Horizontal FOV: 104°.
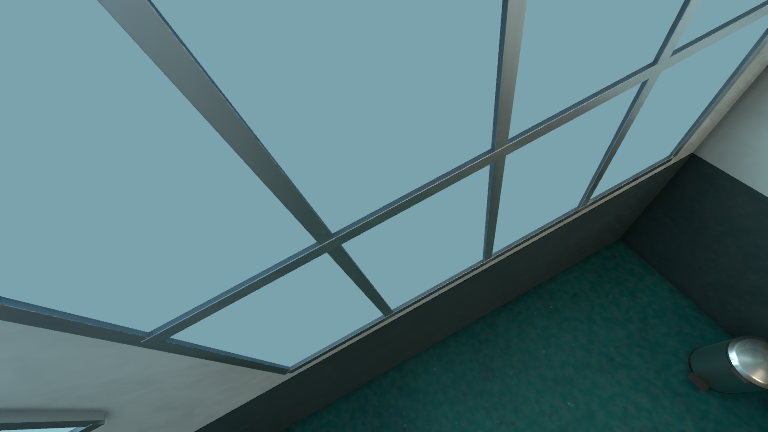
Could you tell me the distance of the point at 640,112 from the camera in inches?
38.88

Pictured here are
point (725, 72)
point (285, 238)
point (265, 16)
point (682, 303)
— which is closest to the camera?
point (265, 16)

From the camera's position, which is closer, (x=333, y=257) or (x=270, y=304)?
(x=333, y=257)

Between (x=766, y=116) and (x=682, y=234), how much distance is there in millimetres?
829

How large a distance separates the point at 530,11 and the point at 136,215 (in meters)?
0.760

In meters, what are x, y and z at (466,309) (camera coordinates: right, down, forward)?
(0.521, 0.591, 1.920)

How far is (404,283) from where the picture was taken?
3.871 ft

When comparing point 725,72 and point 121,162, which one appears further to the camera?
point 725,72

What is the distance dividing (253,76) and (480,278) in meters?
1.435

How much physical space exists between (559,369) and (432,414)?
889mm

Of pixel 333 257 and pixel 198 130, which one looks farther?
pixel 333 257

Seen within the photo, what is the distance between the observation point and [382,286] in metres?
1.114

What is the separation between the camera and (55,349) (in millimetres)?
660

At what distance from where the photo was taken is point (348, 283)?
38.79 inches

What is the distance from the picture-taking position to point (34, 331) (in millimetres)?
600

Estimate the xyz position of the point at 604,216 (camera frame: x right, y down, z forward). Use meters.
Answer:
(1.249, 0.003, 1.722)

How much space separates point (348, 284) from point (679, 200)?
2002 mm

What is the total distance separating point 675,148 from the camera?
136.5 cm

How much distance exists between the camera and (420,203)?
82.8 centimetres

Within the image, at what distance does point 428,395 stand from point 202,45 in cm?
230.8

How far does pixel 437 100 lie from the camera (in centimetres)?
59.5

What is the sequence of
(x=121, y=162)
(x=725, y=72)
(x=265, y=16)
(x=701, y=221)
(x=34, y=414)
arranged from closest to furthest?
(x=265, y=16)
(x=121, y=162)
(x=34, y=414)
(x=725, y=72)
(x=701, y=221)

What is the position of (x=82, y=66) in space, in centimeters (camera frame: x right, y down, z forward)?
(-34.0, -16.9, 34.3)
